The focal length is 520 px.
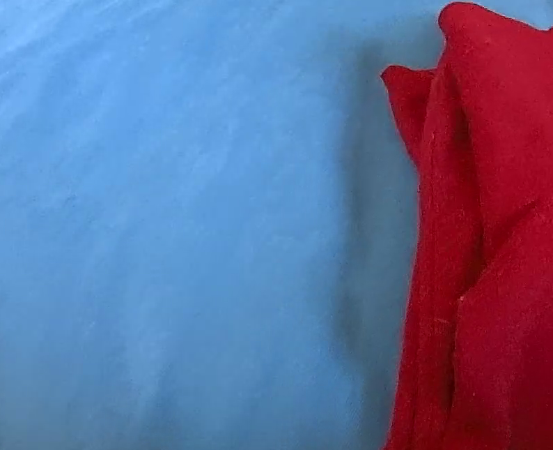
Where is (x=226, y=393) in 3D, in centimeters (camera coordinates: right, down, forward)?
(-1.6, 5.0, 15.1)

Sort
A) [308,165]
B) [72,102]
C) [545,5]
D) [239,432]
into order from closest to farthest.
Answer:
[239,432]
[308,165]
[72,102]
[545,5]

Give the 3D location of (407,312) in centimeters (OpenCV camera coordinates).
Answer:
(4.1, 2.7, 15.7)

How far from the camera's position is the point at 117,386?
0.154 metres

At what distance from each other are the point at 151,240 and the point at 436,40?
7.99 inches

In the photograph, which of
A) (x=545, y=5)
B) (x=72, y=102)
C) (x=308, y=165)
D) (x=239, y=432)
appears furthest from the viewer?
(x=545, y=5)

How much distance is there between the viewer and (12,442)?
0.143 metres

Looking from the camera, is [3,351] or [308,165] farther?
[308,165]

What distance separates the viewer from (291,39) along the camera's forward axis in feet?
0.940

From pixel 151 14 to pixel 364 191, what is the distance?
0.680 ft

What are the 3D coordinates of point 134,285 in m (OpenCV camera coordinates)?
(-0.051, 0.020, 0.180)

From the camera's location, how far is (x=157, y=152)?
0.226 meters

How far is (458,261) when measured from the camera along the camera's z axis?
150 millimetres

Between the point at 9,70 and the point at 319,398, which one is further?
the point at 9,70

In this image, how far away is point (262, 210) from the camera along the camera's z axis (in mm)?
200

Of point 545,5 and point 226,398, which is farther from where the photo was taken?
point 545,5

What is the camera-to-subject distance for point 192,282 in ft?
0.588

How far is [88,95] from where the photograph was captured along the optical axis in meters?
0.261

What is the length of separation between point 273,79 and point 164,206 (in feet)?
0.313

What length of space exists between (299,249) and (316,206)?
0.071 feet

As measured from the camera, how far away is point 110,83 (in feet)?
0.877

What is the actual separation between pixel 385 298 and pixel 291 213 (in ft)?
0.164

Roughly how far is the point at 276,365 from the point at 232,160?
0.097 meters
